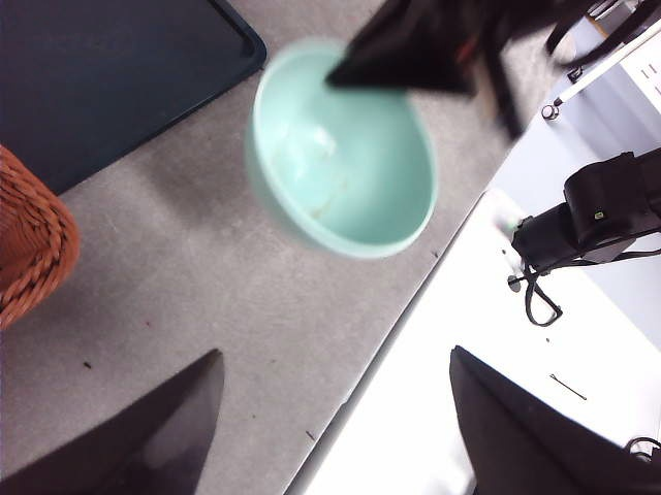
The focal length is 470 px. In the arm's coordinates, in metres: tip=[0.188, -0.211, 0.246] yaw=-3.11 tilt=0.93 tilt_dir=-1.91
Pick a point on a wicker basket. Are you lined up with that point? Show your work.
Wicker basket: at (39, 241)
Spot straight below the gripper: (188, 442)
Offset right in the image ≈ -0.103 m
Offset up in the image ≈ 0.092 m
Image right, in the arm's axes = (cos(yaw), sin(yaw)) = (cos(-3.11), sin(-3.11)) = (-1.000, -0.032)
Image up, in the arm's axes = (-sin(yaw), cos(yaw)) = (0.032, -1.000)
Move = offset right · image right + offset up · image up = -0.103 · (-1.000, -0.032) + 0.092 · (0.032, -1.000) = (0.106, -0.089) m
Goal = tip + move = (0.188, -0.211) + (0.106, -0.089) = (0.294, -0.300) m
Length of the move = √(0.106² + (-0.089)²) = 0.138 m
Lined up (within 0.02 m)? 0.138 ≥ 0.02, so no
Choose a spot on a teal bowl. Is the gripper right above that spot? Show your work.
Teal bowl: at (341, 159)
Spot straight below the gripper: (188, 442)
Offset right in the image ≈ 0.067 m
Offset up in the image ≈ 0.186 m
Image right, in the arm's axes = (cos(yaw), sin(yaw)) = (cos(-3.11), sin(-3.11)) = (-1.000, -0.032)
Image up, in the arm's axes = (-sin(yaw), cos(yaw)) = (0.032, -1.000)
Move = offset right · image right + offset up · image up = 0.067 · (-1.000, -0.032) + 0.186 · (0.032, -1.000) = (-0.061, -0.188) m
Goal = tip + move = (0.188, -0.211) + (-0.061, -0.188) = (0.127, -0.399) m
Length of the move = √((-0.061)² + (-0.188)²) = 0.198 m
Lined up (within 0.02 m)? 0.198 ≥ 0.02, so no
